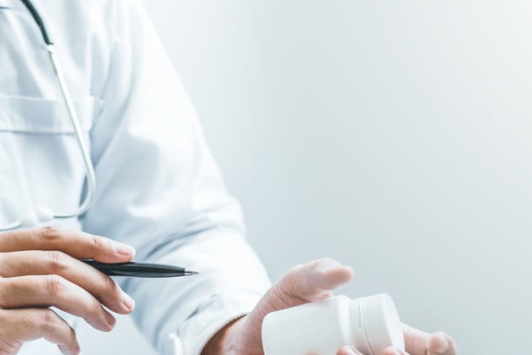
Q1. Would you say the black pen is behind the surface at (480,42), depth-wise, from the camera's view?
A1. Nope.

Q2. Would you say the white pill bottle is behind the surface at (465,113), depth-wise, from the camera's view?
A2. Nope.

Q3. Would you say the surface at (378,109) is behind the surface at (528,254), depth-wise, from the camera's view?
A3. Yep.

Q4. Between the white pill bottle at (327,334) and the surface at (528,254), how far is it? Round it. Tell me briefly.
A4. About 27cm.

